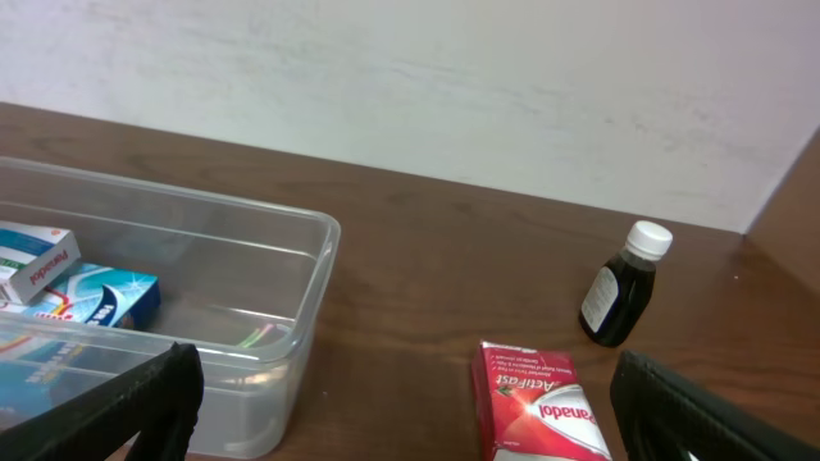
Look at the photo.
> The red ActiFast box at (536, 418): how far above or below the gripper axis, as the wrist camera sees it in mm?
A correction of 135 mm down.
> Could you estimate how far the white box at (39, 249) is from the camera in mm?
Roughly 263 mm.
> Lateral offset direction of the red ActiFast box at (536, 418) relative to the TCP: left or right?
Hmm, right.
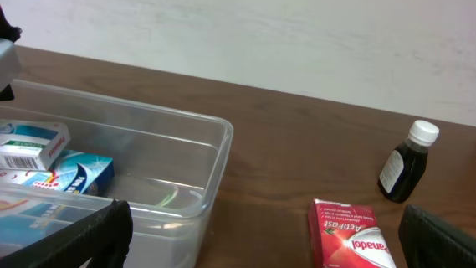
> The red ActiFast box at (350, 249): how far above or below the gripper axis, as the wrist camera sees it in mm?
A correction of 135 mm down.
> Could you estimate how far the white cap is from the camera in mm?
Roughly 326 mm.
> Lateral offset direction of the white cap relative to the TCP: left or right?
Hmm, right.
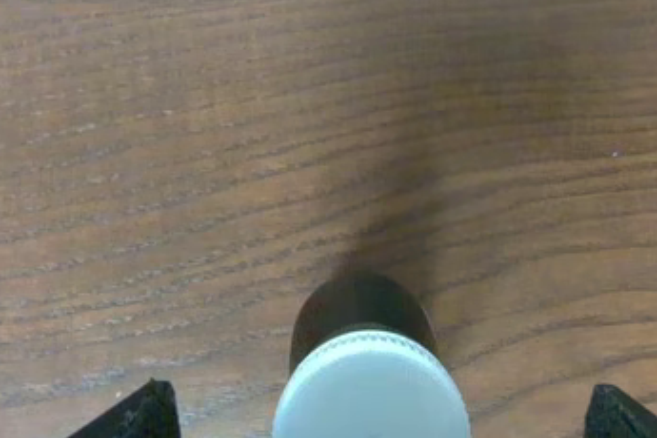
> The white cap: how far above or below the gripper axis, as the wrist camera sees it in mm?
A correction of 4 mm up.
> Could you estimate how far the white cap is from the camera in mm?
Roughly 91 mm.
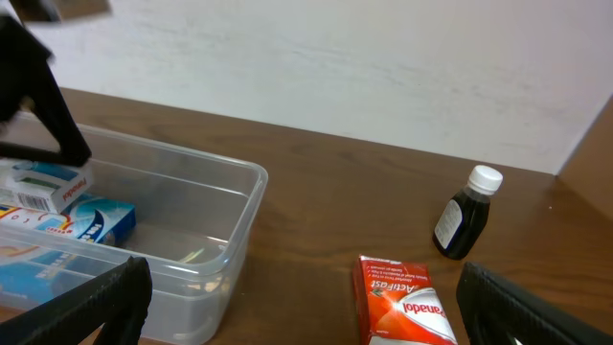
> The red ActiFast box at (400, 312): how far above or below the gripper axis, as the wrist camera sees it in mm?
A correction of 135 mm down.
> Could you estimate how far the red ActiFast box is from the camera in mm?
Roughly 248 mm.
